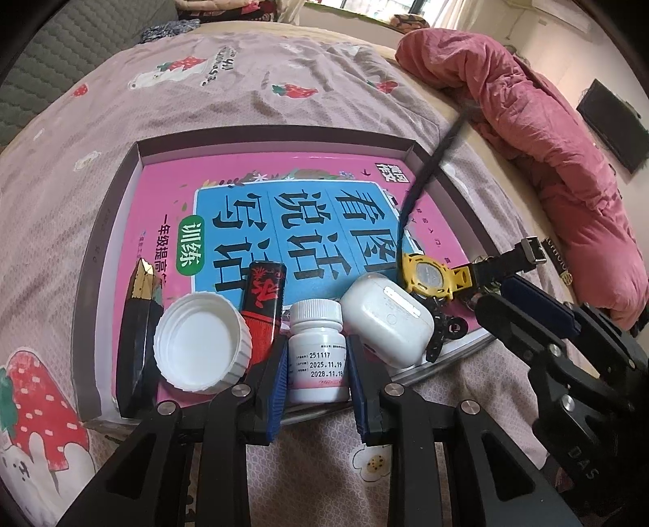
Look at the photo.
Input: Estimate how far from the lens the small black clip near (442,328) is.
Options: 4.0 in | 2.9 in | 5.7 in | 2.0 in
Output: 5.7 in
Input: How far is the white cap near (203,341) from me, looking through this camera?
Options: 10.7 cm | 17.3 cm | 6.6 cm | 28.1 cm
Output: 10.7 cm
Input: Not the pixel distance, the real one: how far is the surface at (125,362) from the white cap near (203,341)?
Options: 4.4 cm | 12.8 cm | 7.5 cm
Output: 4.4 cm
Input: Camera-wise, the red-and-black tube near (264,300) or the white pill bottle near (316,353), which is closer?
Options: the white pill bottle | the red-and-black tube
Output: the white pill bottle
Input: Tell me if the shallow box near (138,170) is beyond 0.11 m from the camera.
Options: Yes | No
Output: Yes
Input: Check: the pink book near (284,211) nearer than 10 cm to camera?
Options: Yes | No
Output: No
